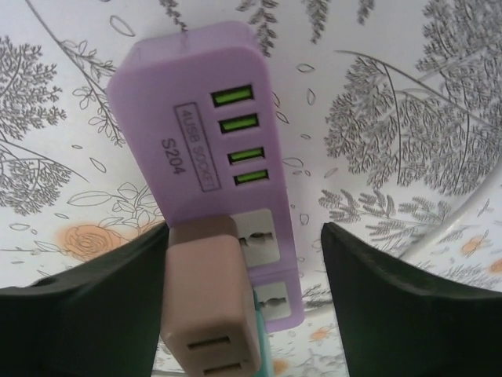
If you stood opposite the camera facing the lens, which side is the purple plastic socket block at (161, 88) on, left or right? right
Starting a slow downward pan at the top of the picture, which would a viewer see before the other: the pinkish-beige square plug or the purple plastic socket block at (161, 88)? the purple plastic socket block
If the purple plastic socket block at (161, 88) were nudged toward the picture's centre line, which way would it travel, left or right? right
